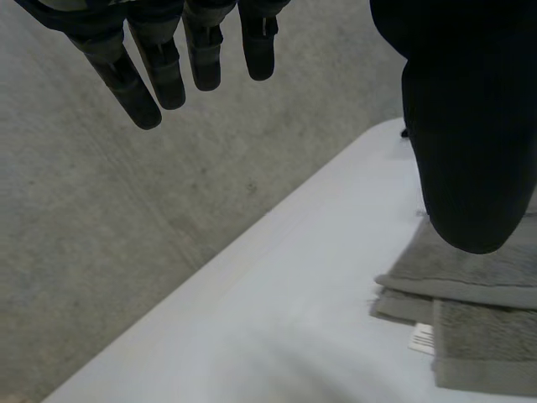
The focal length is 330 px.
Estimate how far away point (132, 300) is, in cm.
64.6
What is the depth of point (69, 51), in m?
0.569
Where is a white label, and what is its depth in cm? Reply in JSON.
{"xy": [424, 338], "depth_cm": 29.1}
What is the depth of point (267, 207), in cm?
79.4
